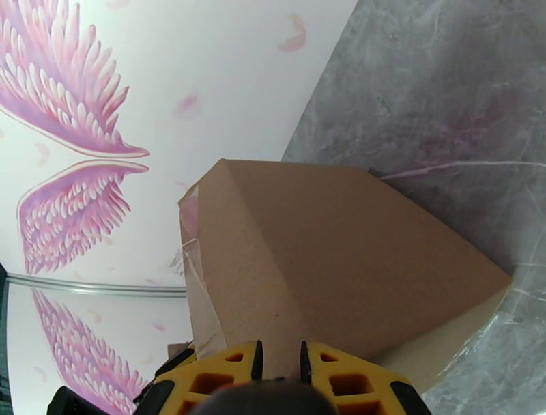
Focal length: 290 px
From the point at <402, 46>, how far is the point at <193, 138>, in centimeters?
About 38.2 cm

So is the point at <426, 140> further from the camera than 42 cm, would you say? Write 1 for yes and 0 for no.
0

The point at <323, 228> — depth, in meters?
About 0.183 m

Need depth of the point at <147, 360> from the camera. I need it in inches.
About 30.8 in

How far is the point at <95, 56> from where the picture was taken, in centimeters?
About 31.9 cm

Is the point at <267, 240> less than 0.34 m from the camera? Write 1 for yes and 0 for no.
1

